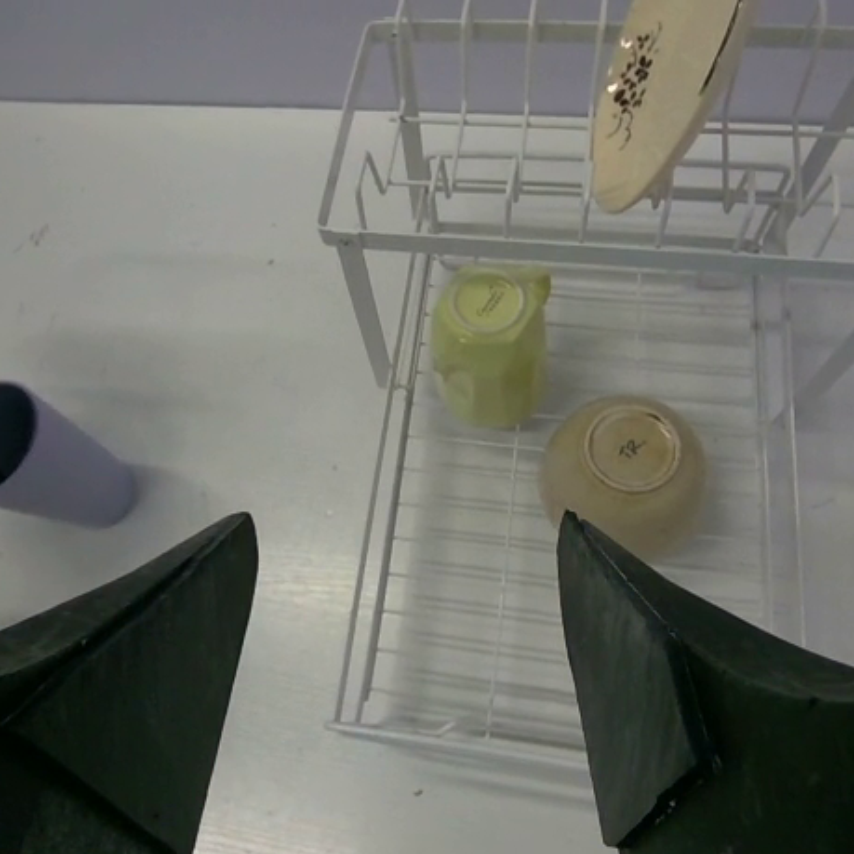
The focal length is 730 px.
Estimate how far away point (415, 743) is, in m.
0.514
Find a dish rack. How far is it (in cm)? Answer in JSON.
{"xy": [668, 311], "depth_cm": 61.2}
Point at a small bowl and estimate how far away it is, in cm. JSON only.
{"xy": [624, 464], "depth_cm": 45.8}
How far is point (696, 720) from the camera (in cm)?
7.3
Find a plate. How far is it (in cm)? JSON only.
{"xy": [678, 56], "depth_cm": 34.4}
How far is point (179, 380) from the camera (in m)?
0.647
